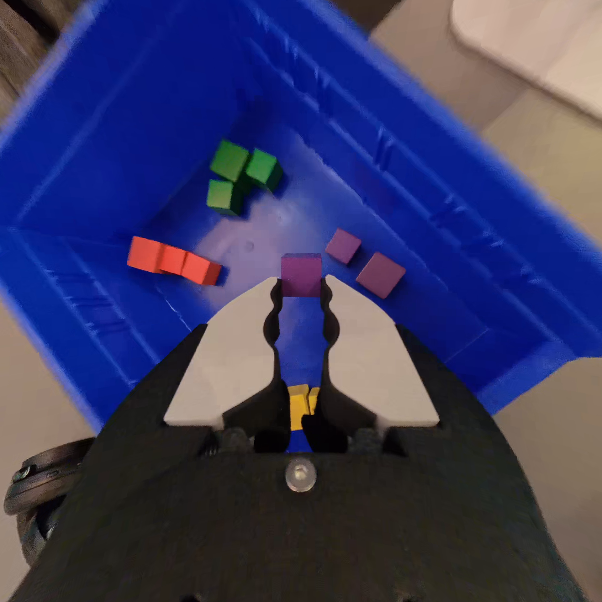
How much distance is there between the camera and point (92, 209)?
196 mm

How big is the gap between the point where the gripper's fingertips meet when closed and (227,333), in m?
0.064

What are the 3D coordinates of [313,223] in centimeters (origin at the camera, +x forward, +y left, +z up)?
(20.7, -1.0, 6.3)

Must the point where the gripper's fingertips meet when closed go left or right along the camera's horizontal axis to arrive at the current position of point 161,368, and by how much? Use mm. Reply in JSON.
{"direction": "left", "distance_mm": 43}

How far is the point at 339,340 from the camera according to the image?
86 millimetres

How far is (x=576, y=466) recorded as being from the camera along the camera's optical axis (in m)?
0.177

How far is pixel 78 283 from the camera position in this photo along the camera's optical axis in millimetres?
176

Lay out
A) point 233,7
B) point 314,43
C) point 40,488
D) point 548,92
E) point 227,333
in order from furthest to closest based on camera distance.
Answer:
point 40,488
point 548,92
point 233,7
point 314,43
point 227,333

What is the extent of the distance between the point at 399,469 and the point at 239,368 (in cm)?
4.8

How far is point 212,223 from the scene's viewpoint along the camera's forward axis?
22.4 cm

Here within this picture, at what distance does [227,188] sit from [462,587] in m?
0.223

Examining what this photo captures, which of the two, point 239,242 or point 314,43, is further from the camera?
point 239,242

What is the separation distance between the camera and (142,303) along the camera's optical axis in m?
0.210

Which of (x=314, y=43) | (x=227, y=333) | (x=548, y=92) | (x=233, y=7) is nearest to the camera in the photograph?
(x=227, y=333)

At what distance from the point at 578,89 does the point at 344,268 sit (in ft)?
0.636

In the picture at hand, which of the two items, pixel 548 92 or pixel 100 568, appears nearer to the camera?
pixel 100 568

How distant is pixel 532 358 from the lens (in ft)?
0.452

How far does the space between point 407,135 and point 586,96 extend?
0.167m

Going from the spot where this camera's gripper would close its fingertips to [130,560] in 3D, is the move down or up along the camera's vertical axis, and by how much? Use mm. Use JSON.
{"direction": "down", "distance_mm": 51}

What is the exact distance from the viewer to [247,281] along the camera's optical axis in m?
0.219

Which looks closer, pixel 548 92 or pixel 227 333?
pixel 227 333

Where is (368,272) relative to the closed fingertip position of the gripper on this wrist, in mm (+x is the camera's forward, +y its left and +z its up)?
(33, -46, 9)

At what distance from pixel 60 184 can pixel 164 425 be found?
20.0 centimetres

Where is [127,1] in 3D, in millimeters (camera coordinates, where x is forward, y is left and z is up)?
(128, 88, 151)

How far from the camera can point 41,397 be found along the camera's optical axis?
0.303 meters

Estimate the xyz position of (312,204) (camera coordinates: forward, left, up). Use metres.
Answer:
(0.207, -0.010, 0.079)

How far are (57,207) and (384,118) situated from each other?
0.721ft
